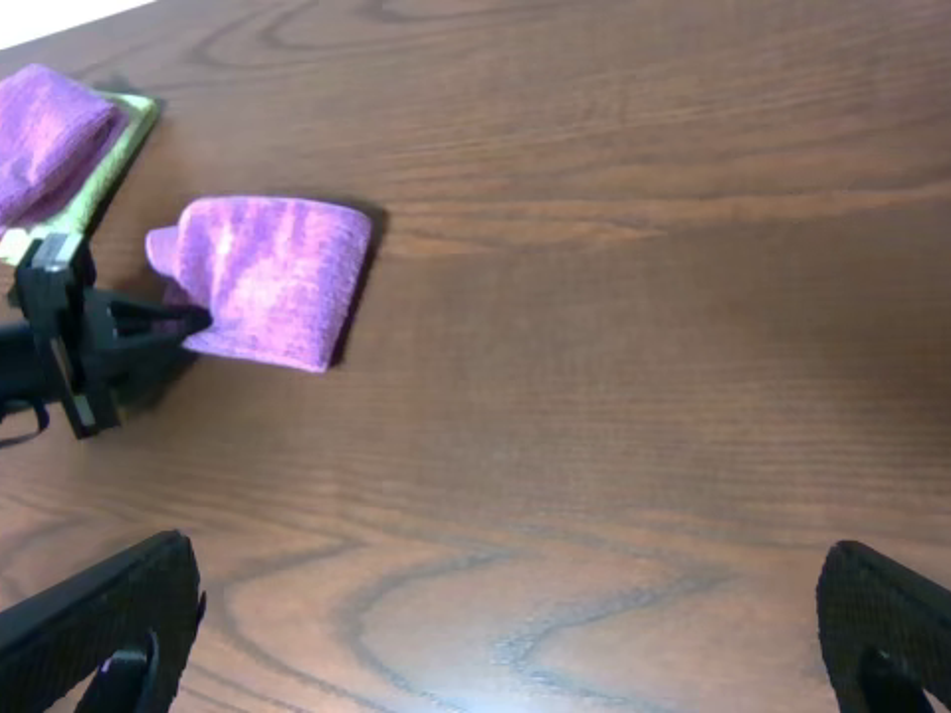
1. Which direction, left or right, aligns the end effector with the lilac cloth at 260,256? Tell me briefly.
The lilac cloth at 260,256 lies to the gripper's left.
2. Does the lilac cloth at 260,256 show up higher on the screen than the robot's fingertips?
Yes.
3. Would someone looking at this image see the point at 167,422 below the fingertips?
No.
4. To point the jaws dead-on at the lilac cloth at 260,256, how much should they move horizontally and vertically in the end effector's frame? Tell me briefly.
The gripper should go 159mm to the left and 43mm down.
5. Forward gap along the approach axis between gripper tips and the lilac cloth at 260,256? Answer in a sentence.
The fingertips would draw level with the lilac cloth at 260,256 after a forward move of 329mm.
